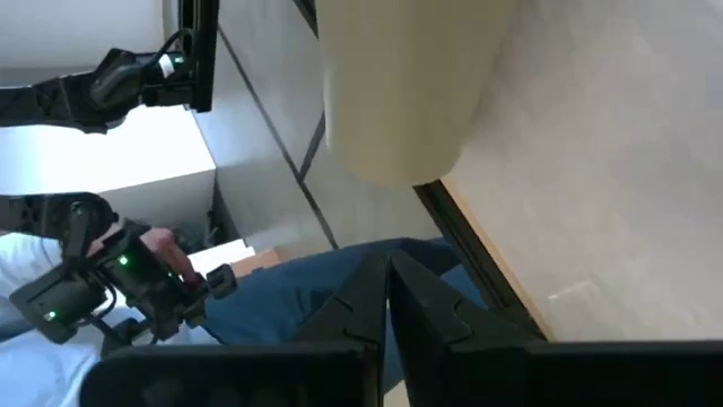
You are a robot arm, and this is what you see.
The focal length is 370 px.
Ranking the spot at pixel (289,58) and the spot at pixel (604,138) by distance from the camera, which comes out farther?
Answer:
the spot at pixel (289,58)
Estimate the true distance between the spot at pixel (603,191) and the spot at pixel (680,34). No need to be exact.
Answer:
around 5 cm
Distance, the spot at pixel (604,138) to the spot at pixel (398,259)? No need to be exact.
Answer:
around 9 cm
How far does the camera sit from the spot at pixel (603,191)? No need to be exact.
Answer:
around 13 cm
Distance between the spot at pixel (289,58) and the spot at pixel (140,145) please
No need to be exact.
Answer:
around 248 cm
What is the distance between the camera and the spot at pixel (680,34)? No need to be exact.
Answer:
around 10 cm
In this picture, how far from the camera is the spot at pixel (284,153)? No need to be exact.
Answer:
around 230 cm
